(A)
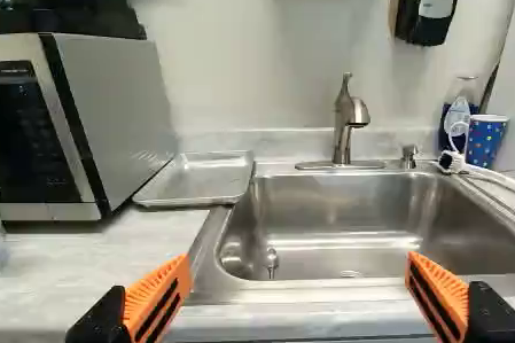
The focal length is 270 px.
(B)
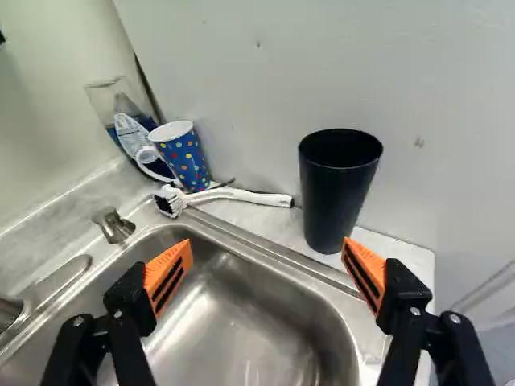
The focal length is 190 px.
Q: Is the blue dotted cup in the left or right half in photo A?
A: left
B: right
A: B
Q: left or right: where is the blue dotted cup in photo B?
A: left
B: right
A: A
